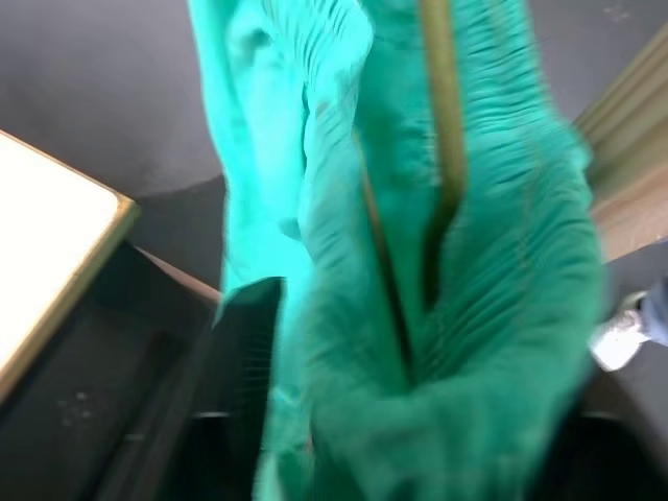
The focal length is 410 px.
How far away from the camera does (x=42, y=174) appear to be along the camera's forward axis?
10.52 inches

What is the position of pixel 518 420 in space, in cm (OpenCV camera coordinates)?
(3.4, 3.1, 7.4)

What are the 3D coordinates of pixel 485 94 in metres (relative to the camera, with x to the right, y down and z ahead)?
(0.043, -0.043, 0.113)

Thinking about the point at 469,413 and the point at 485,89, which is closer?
the point at 469,413

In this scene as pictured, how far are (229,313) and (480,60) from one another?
3.81 inches

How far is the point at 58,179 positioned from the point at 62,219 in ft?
0.096

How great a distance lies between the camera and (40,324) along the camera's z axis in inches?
9.82

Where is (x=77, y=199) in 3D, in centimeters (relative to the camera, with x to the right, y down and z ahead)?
(-16.4, -3.2, 26.4)

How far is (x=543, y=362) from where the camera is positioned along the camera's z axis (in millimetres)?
81

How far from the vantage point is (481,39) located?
0.379 ft

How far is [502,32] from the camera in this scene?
0.383ft

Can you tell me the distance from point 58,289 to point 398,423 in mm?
249

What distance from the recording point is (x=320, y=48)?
108 mm

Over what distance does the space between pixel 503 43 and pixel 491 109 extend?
2.1 cm

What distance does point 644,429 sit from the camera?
63mm

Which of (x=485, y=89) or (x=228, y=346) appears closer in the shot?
(x=228, y=346)

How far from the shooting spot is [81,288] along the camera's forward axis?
273mm

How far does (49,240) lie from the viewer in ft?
0.831

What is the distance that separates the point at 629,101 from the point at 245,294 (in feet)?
0.444

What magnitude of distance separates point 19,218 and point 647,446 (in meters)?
0.316
